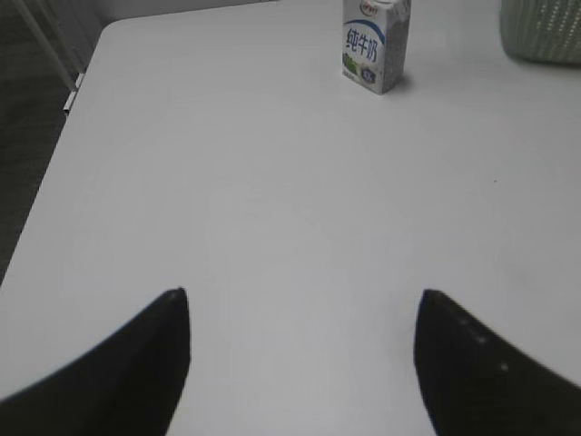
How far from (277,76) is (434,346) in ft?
1.551

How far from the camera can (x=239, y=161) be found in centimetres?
45.8

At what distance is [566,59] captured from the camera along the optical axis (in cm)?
48.6

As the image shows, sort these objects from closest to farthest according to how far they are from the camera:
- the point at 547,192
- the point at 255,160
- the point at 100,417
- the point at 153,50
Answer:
the point at 100,417
the point at 547,192
the point at 255,160
the point at 153,50

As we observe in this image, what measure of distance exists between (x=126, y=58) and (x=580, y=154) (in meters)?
0.535

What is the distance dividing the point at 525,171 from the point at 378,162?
0.434 feet

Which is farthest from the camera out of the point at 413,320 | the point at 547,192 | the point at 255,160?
the point at 255,160

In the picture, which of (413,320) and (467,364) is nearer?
(467,364)

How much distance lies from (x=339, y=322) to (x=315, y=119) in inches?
9.08

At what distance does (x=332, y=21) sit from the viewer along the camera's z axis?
1.960ft

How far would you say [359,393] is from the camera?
31.2 cm

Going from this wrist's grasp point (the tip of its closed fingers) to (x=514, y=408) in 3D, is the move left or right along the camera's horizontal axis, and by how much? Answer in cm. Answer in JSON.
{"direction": "right", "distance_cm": 3.2}

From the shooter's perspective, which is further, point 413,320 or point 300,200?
point 300,200

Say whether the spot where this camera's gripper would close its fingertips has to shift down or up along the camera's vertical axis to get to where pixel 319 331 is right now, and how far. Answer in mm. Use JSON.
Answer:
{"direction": "down", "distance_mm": 66}

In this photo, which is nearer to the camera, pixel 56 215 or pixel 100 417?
pixel 100 417

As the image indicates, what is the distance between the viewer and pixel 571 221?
1.240 ft

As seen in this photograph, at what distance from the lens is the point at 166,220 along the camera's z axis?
0.421 meters

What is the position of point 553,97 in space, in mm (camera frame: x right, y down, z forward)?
(272, -109, 467)

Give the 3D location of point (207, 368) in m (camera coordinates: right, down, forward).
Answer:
(-0.062, 0.122, 0.332)

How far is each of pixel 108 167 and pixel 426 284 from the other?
1.102 feet

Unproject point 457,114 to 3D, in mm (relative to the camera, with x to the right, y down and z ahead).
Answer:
(173, -92, 467)

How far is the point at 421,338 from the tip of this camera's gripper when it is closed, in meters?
0.032

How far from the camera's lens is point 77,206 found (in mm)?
442

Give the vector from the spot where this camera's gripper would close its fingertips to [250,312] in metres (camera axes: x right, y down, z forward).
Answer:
(-0.035, 0.056, 0.236)

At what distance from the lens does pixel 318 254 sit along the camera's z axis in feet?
1.253

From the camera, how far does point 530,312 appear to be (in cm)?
33.5

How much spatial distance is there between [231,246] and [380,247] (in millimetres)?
130
